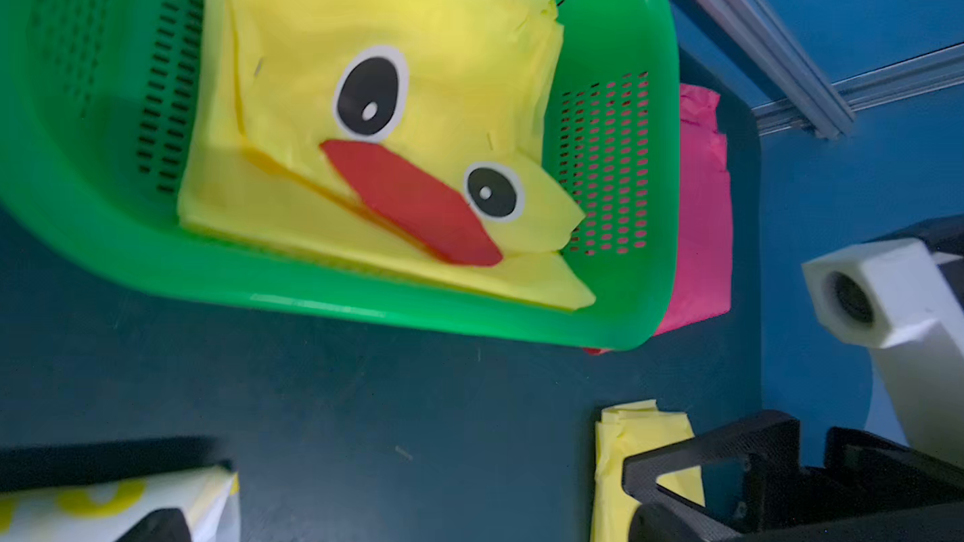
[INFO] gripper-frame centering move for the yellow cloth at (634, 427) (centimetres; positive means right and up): [20.7, -25.5]
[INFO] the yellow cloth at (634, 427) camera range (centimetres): 42.6
